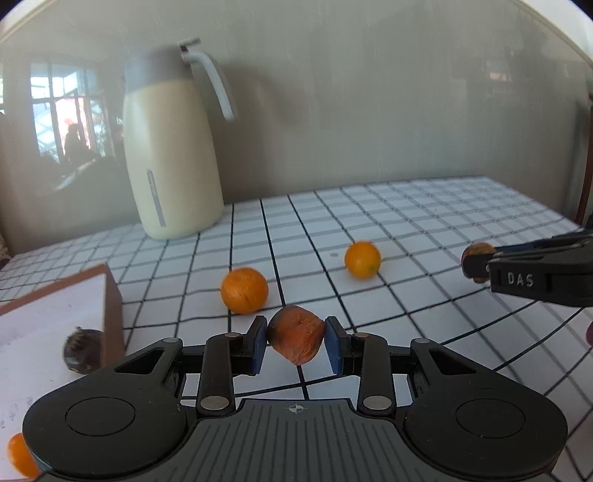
narrower than 2.2 cm, the tangerine @ (244,288)? Return JSON.
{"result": false}
